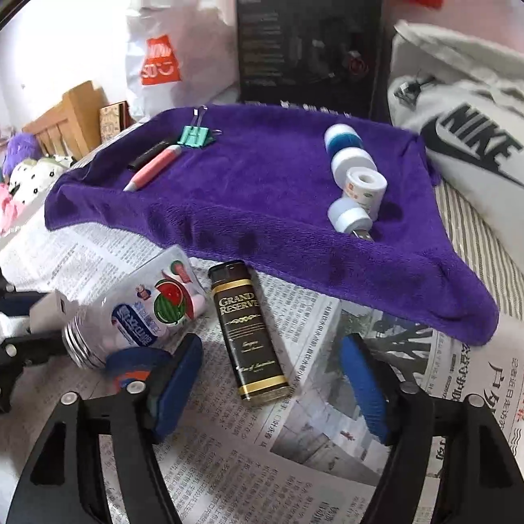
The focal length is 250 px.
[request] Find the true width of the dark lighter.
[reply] around 22 millimeters
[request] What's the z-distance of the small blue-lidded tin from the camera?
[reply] around 93 millimeters
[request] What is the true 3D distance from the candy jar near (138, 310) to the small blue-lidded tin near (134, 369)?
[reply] around 27 millimeters
